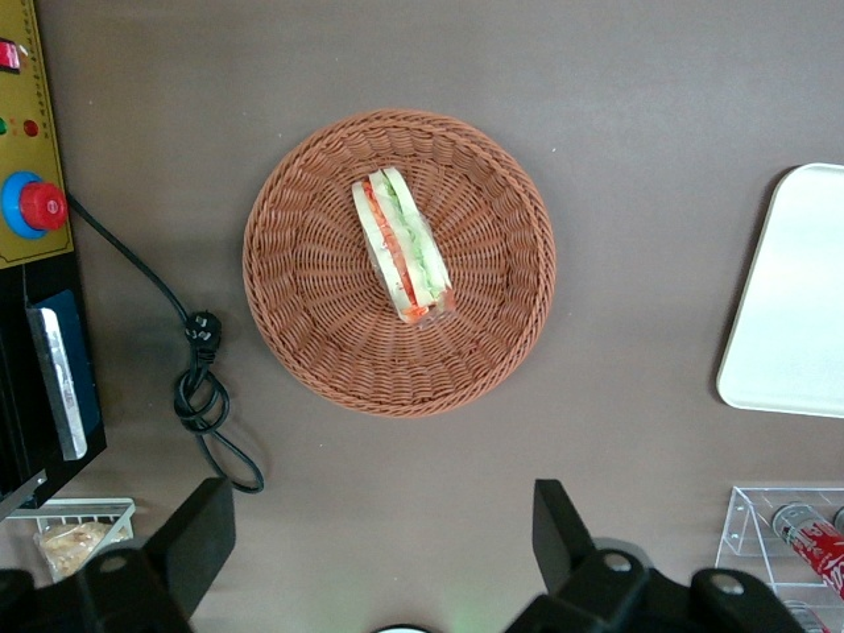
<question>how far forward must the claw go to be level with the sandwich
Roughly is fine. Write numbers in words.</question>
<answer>Twenty-eight centimetres</answer>
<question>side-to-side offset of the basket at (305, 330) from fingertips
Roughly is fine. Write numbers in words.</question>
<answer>Eleven centimetres left</answer>
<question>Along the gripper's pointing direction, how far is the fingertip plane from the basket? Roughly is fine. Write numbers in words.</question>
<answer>Thirty-seven centimetres</answer>
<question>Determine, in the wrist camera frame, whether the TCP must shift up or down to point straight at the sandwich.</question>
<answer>Up</answer>
